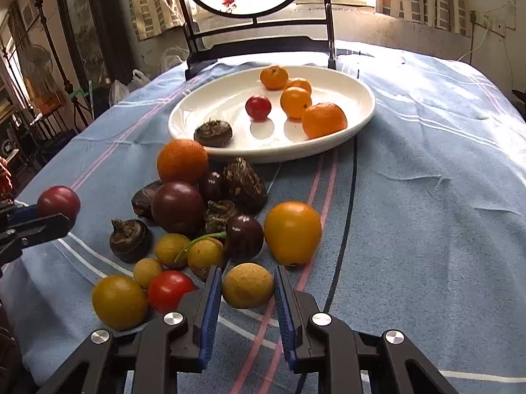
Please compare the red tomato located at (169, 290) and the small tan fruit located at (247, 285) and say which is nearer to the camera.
The small tan fruit.
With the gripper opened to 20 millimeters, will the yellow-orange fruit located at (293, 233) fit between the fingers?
No.
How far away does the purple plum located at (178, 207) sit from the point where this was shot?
About 162 millimeters.
